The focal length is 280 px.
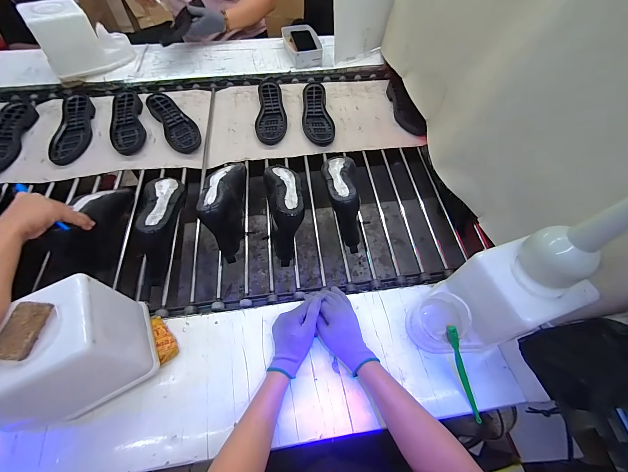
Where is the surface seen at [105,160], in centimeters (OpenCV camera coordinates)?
(-60.3, -21.9, 82.3)

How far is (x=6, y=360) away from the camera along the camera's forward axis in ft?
1.125

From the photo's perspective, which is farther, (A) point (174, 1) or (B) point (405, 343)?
(A) point (174, 1)

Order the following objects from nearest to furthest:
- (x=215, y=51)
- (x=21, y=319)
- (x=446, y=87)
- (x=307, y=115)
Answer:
(x=21, y=319)
(x=446, y=87)
(x=307, y=115)
(x=215, y=51)

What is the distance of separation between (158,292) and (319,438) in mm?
425

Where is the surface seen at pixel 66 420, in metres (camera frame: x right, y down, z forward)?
(-0.398, 0.298, 0.459)

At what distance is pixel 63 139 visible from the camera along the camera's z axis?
2.738 feet

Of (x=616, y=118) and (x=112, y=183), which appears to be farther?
(x=112, y=183)

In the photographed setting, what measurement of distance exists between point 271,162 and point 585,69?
67.1 cm

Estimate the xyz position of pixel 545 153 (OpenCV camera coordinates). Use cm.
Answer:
(39.9, -14.2, 49.1)

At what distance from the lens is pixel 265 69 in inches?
40.44

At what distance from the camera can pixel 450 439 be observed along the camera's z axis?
0.387 m

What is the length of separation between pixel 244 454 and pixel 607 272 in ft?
1.955

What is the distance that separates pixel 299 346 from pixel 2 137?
1.070 metres

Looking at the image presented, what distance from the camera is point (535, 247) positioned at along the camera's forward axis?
0.443 meters

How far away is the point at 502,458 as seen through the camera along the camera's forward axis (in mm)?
939

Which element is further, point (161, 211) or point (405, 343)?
point (161, 211)

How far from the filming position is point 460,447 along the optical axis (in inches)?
14.95

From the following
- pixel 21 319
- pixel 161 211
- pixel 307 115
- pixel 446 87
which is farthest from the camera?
pixel 307 115

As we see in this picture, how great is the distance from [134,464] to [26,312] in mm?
282

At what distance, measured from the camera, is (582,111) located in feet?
1.408

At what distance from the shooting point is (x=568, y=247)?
0.401 meters

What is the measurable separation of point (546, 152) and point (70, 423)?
911 millimetres
